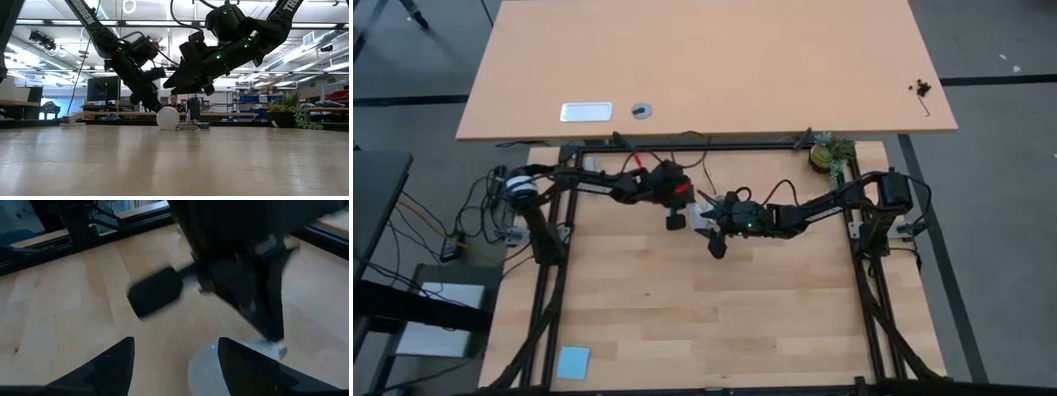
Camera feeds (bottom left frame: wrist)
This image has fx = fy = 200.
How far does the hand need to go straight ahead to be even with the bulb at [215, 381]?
approx. 5.3 centimetres
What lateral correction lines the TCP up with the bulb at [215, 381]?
4.5 centimetres to the right
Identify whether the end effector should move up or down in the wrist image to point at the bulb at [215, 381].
down
